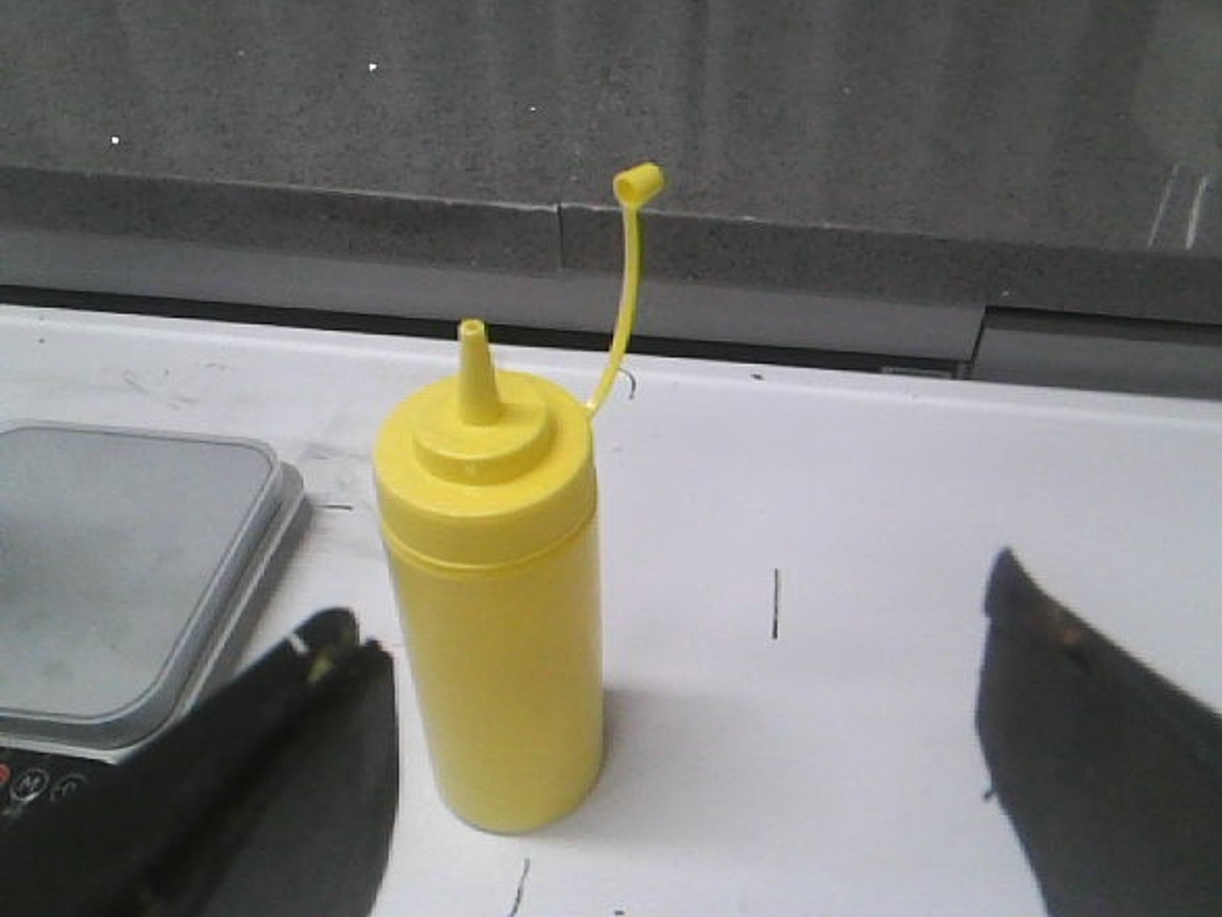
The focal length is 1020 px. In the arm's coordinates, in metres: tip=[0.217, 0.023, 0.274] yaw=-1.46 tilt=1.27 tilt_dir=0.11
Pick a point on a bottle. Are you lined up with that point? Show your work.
Bottle: pixel (487, 454)
Where the gripper would land if lowered straight down: below the picture
Error right in the picture ≈ -0.048 m
Error up in the picture ≈ 0.127 m
Picture right, in the arm's axes = (cos(yaw), sin(yaw)) = (cos(-1.46), sin(-1.46)) = (0.111, -0.994)
Picture up, in the arm's axes = (-sin(yaw), cos(yaw)) = (0.994, 0.111)
Move = error right × picture right + error up × picture up = -0.048 × (0.111, -0.994) + 0.127 × (0.994, 0.111) = (0.121, 0.062) m
New position = tip + move = (0.217, 0.023) + (0.121, 0.062) = (0.338, 0.085) m
Length of the move = √(0.121² + 0.062²) = 0.136 m
Lined up (within 0.02 m)? 0.136 ≥ 0.02, so no
